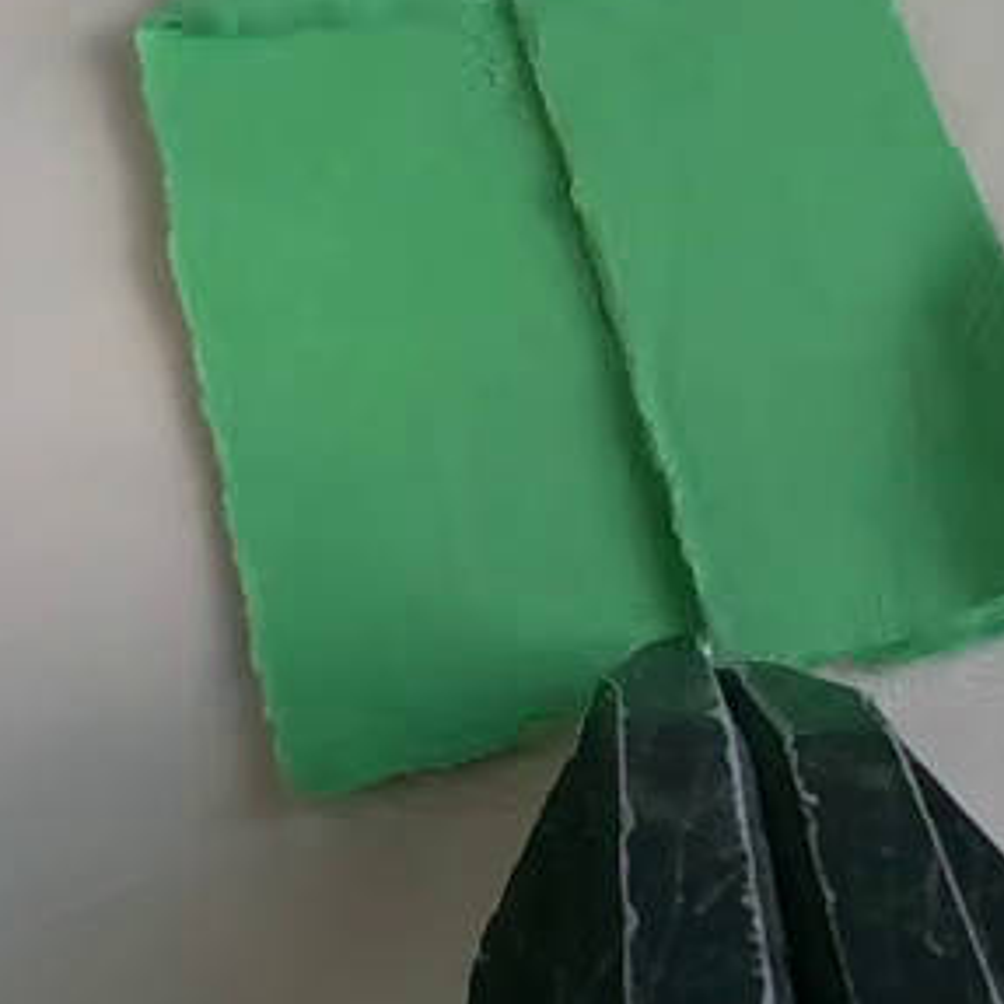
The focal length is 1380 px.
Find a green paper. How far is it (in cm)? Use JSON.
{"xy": [617, 330], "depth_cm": 11.6}
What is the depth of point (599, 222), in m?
0.12
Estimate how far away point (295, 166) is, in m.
0.12
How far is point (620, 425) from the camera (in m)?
0.11
